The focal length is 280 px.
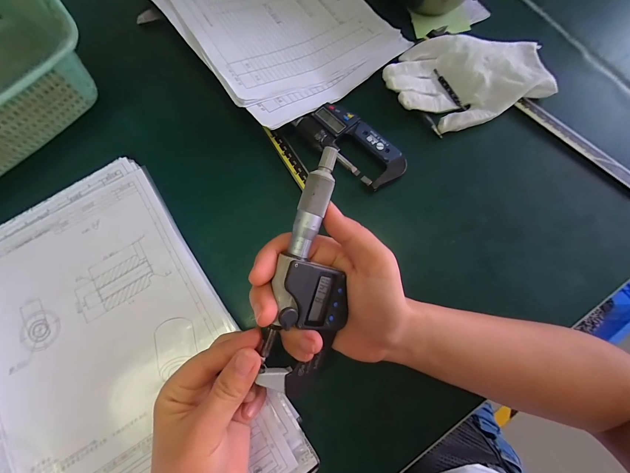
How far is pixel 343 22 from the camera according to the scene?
33.2 cm

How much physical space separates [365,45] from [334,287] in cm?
29.2

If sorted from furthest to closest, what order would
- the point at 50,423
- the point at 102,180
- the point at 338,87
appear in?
the point at 338,87, the point at 102,180, the point at 50,423

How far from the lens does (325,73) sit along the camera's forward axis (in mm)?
314

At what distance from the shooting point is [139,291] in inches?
9.78

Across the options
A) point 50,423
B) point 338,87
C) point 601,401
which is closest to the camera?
point 601,401

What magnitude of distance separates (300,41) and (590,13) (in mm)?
507

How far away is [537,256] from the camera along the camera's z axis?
26.5 cm

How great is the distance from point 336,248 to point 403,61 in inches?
9.60

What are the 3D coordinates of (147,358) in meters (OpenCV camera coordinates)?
(-0.141, 0.102, 0.233)

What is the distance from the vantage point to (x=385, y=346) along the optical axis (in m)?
0.188

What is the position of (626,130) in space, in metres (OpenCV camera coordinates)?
(0.325, -0.110, 0.291)

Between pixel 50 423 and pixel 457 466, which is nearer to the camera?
pixel 50 423

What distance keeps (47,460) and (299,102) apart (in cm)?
37.2

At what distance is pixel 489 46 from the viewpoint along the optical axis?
0.304m

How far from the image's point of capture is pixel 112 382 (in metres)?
0.228

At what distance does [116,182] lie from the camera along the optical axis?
0.896 feet

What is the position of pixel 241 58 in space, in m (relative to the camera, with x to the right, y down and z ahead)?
(-0.080, -0.195, 0.305)

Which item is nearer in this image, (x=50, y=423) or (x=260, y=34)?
(x=50, y=423)

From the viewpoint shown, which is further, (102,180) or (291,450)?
(102,180)

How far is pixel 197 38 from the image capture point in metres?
0.303

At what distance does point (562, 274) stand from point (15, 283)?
0.501 metres

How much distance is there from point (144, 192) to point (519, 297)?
14.45 inches
